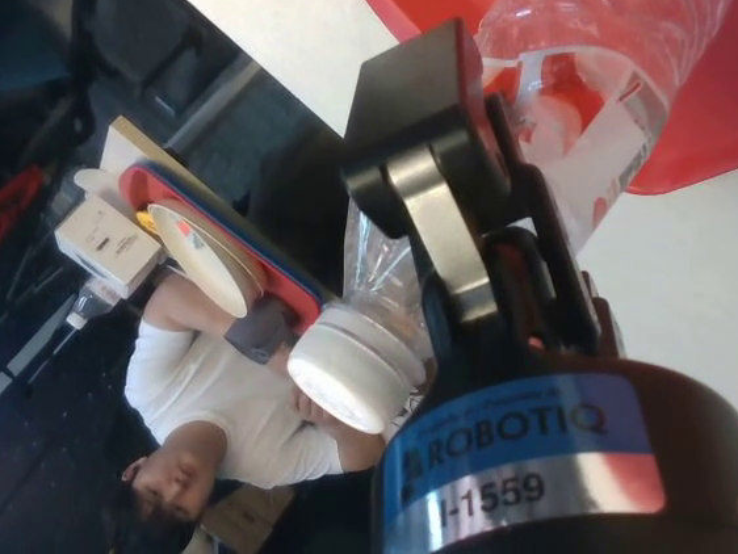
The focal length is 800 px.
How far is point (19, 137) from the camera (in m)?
2.37
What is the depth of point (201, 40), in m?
1.35
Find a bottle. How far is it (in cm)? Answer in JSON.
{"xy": [599, 29], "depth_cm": 23.6}
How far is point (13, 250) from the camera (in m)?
3.40
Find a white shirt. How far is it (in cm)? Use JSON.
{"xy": [187, 377], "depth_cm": 176.6}
